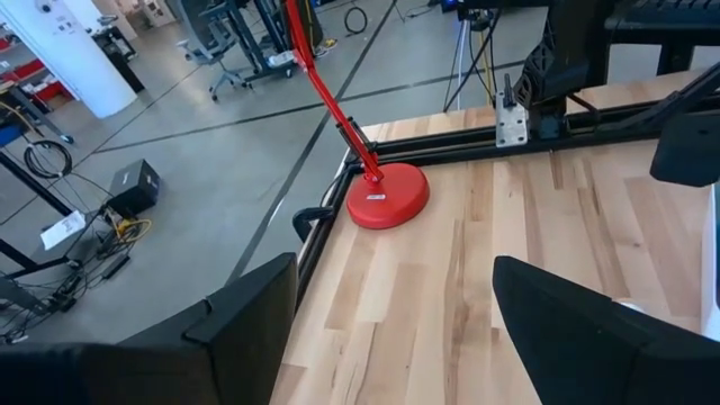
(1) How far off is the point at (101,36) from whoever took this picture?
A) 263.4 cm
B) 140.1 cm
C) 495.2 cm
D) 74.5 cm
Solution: C) 495.2 cm
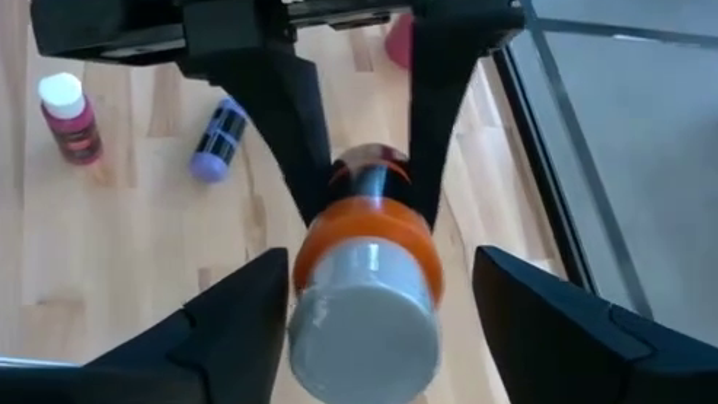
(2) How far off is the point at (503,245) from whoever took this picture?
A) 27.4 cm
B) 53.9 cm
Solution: B) 53.9 cm
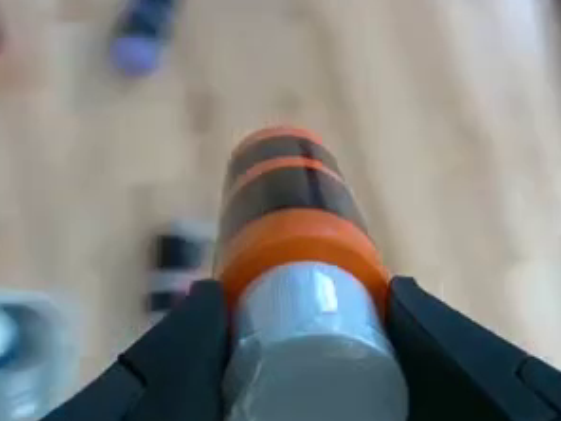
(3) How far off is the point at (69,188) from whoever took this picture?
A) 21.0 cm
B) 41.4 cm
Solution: B) 41.4 cm
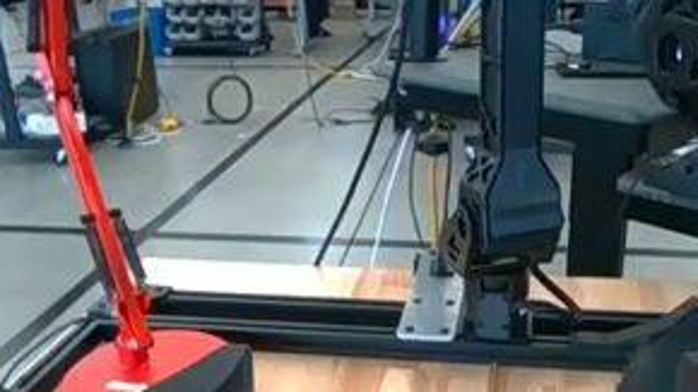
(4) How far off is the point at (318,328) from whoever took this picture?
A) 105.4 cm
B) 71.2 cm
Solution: B) 71.2 cm
